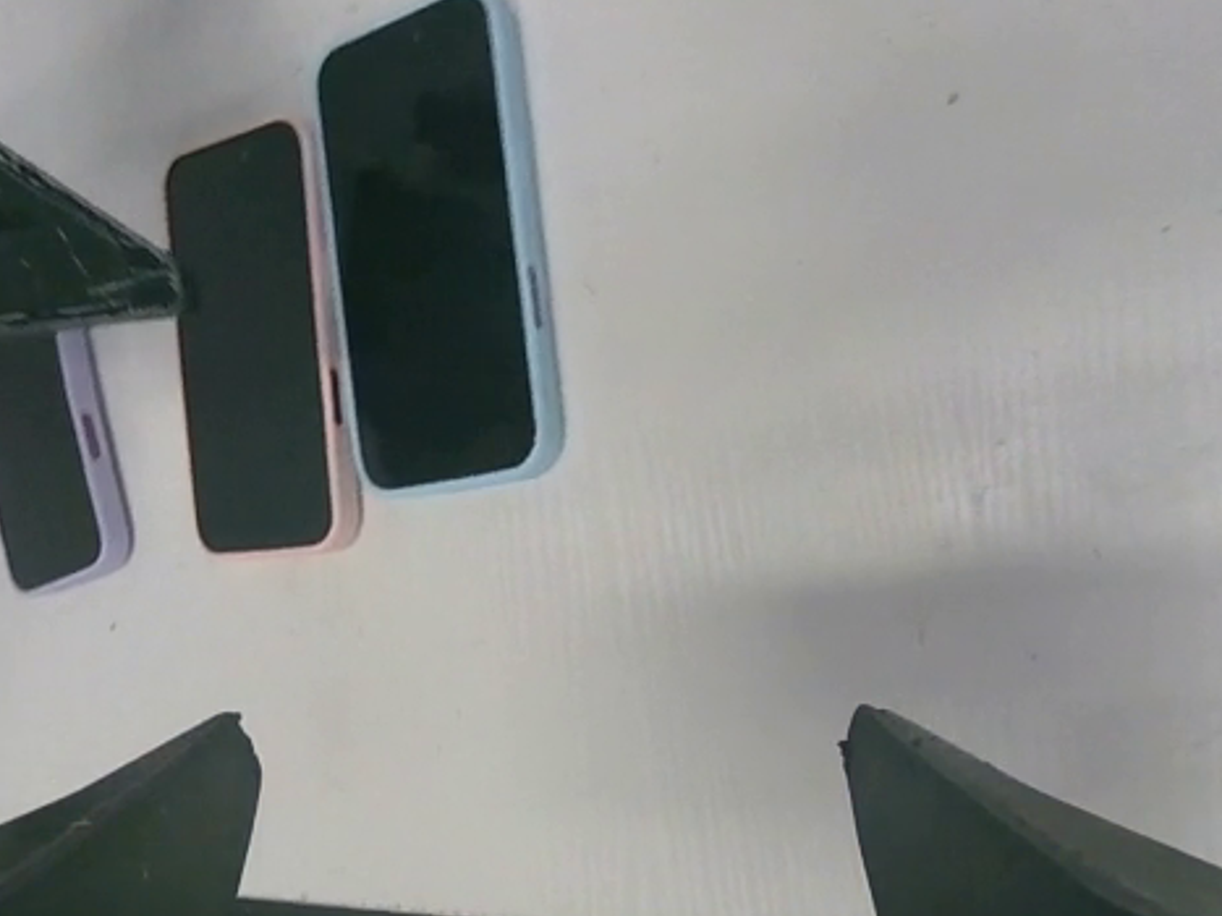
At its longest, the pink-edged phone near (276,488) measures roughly 0.14 meters.
